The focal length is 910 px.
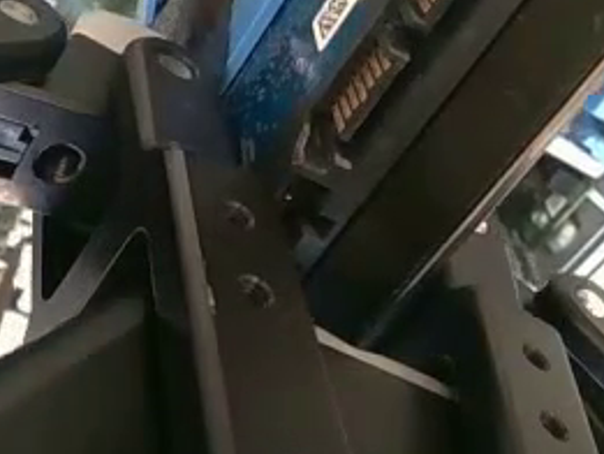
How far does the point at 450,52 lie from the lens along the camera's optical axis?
9.1cm

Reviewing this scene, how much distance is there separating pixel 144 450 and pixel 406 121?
4.2 cm

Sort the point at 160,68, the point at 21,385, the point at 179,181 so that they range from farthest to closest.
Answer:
the point at 160,68, the point at 179,181, the point at 21,385

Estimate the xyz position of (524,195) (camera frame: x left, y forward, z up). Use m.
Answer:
(-0.095, 0.399, 0.014)

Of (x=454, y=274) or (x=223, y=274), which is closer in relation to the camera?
(x=223, y=274)

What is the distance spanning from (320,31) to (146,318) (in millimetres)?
41

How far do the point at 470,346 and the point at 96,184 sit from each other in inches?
1.81

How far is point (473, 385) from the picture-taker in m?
0.093

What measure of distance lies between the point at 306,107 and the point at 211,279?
0.029 meters

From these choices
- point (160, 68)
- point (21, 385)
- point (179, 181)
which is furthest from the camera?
point (160, 68)

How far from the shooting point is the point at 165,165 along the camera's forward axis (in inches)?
3.70

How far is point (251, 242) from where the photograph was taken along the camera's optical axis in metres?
0.088

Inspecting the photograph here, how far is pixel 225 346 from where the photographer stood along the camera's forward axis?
0.245 feet

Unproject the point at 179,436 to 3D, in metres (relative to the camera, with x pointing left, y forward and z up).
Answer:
(0.009, 0.071, -0.016)

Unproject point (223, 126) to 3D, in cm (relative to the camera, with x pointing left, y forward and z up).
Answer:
(0.9, 10.8, 1.2)

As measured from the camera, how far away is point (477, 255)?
111mm

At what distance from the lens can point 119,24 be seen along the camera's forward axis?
0.394ft

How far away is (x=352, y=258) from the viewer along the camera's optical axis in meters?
0.102

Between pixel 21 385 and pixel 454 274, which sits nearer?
pixel 21 385

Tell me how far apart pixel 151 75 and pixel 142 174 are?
18 millimetres

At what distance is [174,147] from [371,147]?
0.069 ft

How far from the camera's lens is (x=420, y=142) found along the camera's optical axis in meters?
0.095

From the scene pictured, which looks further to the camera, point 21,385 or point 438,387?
point 438,387
